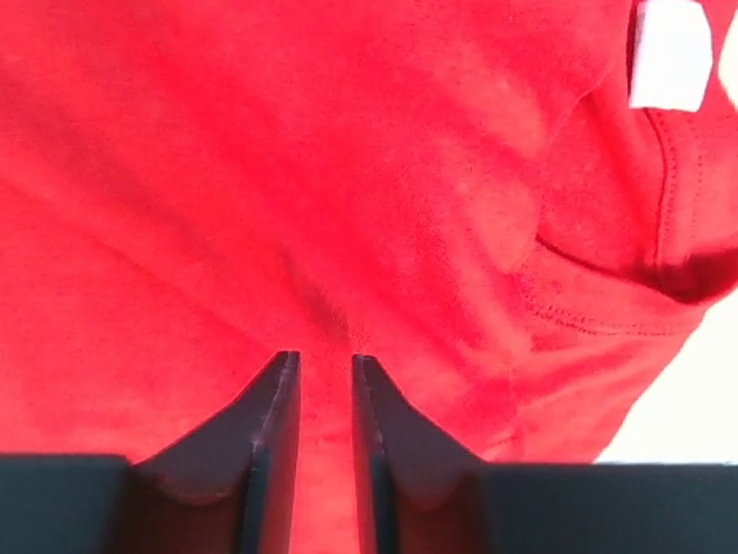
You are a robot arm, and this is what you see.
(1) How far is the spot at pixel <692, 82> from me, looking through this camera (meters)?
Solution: 0.160 m
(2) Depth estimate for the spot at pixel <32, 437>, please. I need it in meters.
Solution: 0.171 m
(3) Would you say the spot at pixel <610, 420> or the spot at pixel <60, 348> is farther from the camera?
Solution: the spot at pixel <610, 420>
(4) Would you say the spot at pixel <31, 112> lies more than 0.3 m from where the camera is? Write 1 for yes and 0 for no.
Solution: 0
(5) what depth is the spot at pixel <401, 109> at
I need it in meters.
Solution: 0.155 m
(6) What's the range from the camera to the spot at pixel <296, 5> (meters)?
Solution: 0.139 m
